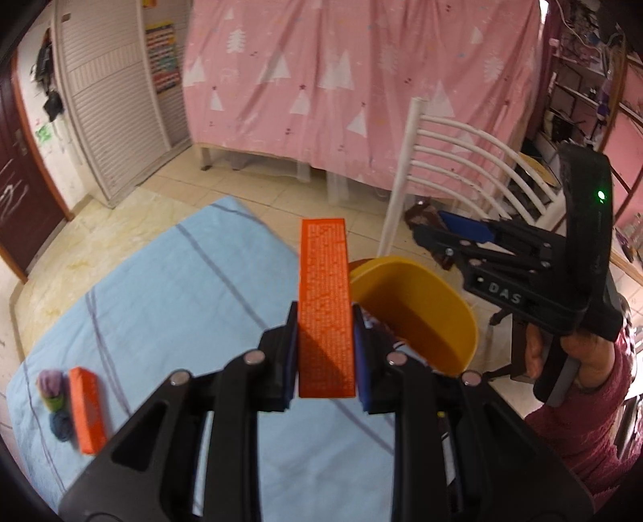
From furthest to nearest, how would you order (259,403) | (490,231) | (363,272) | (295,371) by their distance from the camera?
1. (363,272)
2. (490,231)
3. (295,371)
4. (259,403)

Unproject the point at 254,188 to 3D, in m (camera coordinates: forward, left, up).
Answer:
(1.549, 0.463, 0.435)

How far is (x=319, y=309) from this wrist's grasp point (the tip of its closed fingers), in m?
0.030

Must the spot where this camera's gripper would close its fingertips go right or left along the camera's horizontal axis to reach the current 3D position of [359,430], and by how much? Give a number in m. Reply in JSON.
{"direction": "right", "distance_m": 0.026}

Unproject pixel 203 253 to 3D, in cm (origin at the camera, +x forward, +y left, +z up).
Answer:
(25.4, 13.7, 0.1)

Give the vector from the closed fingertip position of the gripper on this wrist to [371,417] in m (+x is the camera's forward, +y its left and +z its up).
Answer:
(0.027, -0.035, -0.090)

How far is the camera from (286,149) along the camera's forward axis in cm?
130.2

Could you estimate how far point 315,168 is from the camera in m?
1.382

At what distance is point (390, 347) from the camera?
0.276ft

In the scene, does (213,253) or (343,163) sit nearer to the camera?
(213,253)

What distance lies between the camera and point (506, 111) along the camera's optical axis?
74.2 centimetres

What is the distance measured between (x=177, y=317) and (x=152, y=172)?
2187 millimetres

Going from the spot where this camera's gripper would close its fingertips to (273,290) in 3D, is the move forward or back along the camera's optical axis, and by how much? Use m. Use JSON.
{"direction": "forward", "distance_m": 0.100}

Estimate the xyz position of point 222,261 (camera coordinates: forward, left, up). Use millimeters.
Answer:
(249, 110, -8)

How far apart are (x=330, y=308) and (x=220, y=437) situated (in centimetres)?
6.9

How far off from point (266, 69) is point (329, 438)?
58.55 inches

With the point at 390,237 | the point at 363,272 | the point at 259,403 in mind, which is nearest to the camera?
the point at 259,403

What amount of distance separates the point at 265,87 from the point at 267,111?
0.148m

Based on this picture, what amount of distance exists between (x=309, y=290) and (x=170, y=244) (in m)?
0.241

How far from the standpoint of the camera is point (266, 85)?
1110mm

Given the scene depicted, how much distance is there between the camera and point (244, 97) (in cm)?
117.8

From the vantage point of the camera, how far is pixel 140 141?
4.831 ft

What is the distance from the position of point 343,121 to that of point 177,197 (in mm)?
1237

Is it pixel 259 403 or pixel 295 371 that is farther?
pixel 295 371

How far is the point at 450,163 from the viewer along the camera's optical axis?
3.408 feet

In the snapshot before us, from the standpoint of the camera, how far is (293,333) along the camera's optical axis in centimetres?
9.2

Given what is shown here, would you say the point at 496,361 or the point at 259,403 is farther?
the point at 496,361
